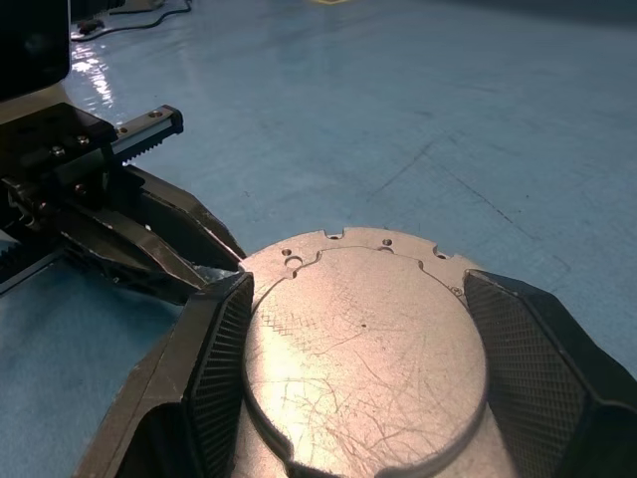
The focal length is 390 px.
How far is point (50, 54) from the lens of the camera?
13.1 centimetres

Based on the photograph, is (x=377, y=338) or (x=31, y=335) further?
(x=31, y=335)

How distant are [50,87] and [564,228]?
22.3 cm

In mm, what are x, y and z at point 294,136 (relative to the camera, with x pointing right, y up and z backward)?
(-12, 71, -270)

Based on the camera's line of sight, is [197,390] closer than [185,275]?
Yes

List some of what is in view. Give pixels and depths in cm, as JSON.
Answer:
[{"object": "lid", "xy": [363, 350], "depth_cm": 8.9}]

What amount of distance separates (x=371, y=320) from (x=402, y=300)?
0.033ft

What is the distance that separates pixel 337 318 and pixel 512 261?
0.11 meters

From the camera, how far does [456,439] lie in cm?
7.5

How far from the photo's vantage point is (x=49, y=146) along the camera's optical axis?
5.44 inches

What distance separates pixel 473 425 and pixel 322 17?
1.782 feet

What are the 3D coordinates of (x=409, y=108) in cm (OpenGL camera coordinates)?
(7.0, 9.6, -28.4)

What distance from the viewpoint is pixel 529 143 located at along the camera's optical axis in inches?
9.14

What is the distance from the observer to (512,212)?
7.50 inches

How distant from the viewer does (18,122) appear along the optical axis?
141 millimetres

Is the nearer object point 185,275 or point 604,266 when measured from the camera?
point 185,275

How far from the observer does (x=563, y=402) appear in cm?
6.4

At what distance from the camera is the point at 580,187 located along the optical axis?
199mm
